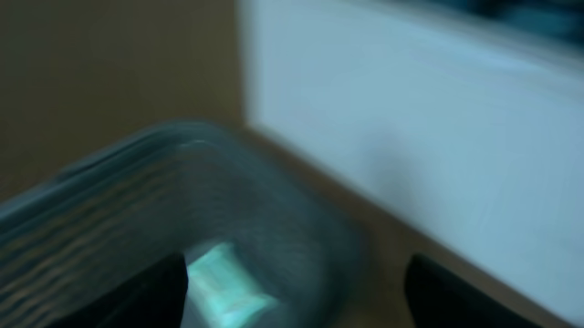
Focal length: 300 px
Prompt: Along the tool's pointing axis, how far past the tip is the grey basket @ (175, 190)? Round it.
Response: Roughly 30 cm.

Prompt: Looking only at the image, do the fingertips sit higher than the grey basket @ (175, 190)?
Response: No.

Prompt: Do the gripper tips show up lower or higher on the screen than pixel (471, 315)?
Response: In the shot, the gripper tips appear higher than pixel (471, 315).

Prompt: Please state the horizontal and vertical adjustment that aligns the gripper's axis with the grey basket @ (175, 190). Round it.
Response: The gripper should go 17 cm to the left and 15 cm down.

